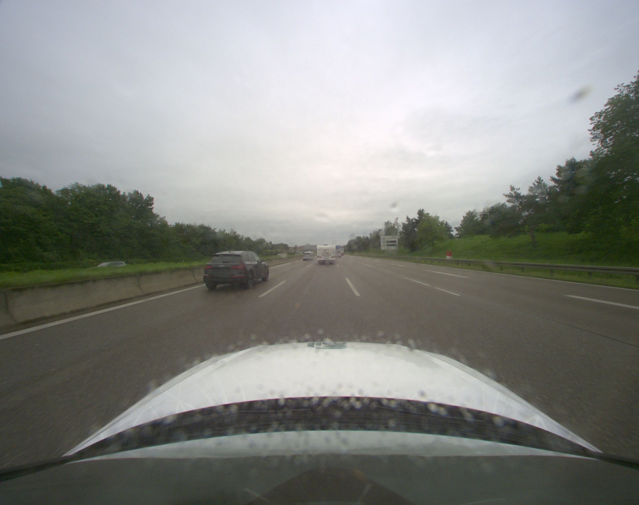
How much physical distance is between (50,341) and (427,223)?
5755cm

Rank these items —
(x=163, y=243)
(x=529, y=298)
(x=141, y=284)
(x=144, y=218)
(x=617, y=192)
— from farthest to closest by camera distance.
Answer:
(x=163, y=243) > (x=144, y=218) > (x=617, y=192) > (x=141, y=284) > (x=529, y=298)

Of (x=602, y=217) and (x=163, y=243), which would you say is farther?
(x=163, y=243)

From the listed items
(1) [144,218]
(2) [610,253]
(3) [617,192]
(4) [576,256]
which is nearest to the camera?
(3) [617,192]

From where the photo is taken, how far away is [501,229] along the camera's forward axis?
1180 inches

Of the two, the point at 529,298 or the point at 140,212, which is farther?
the point at 140,212

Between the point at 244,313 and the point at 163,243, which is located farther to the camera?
the point at 163,243

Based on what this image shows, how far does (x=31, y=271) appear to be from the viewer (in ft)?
26.4

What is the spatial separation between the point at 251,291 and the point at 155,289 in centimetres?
366

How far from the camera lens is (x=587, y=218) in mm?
19736

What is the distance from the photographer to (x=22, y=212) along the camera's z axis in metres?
29.8

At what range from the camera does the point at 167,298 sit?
8273 mm

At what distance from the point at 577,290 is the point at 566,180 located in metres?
21.2

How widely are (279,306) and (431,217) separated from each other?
179ft

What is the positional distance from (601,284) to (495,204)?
66981 millimetres

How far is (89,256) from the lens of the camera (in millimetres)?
37561

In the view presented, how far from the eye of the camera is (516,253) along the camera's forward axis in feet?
95.0

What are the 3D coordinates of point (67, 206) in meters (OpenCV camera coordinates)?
(-43.26, -7.49, 40.28)

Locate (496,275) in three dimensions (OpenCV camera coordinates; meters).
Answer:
(10.65, 1.49, 14.79)

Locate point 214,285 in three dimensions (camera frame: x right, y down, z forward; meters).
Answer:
(-3.55, 1.10, 7.72)

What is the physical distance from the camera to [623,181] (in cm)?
1743

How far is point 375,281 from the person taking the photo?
12.6m

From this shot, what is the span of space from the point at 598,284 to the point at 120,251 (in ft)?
188
